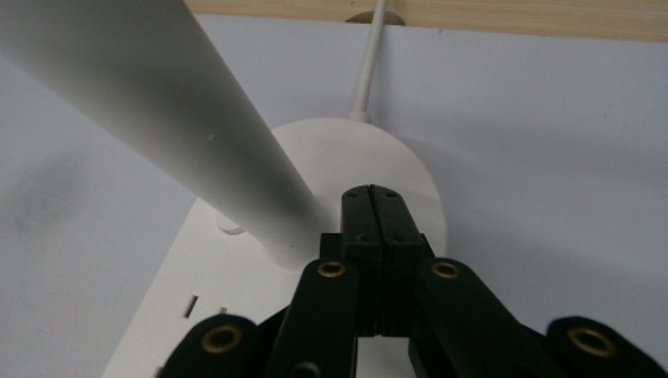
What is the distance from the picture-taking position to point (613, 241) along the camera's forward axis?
0.126 m

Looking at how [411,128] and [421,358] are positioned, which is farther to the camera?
[411,128]

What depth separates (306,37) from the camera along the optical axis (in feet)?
0.715

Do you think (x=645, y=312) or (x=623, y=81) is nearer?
(x=645, y=312)

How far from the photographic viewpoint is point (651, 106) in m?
0.143

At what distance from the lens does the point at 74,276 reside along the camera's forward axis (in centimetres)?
18.2

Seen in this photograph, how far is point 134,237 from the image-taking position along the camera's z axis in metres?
0.183

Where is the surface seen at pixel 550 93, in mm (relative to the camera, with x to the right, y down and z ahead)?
(100, -44, 157)

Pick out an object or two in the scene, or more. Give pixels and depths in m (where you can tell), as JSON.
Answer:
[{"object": "white cord", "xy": [371, 66]}, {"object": "stem", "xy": [148, 103], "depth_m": 0.049}]

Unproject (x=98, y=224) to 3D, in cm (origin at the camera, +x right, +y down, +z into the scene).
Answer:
(-13.4, 2.0, 19.3)

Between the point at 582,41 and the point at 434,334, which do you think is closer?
the point at 434,334

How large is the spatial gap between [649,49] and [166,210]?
0.247 metres

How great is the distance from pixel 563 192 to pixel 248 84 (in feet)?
0.582

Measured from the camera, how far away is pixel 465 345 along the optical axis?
0.051 m

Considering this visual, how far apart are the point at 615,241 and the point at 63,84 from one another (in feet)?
0.541

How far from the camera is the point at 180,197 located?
0.187 meters

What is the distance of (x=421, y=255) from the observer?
0.073m

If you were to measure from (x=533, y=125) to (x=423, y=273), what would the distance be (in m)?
0.120
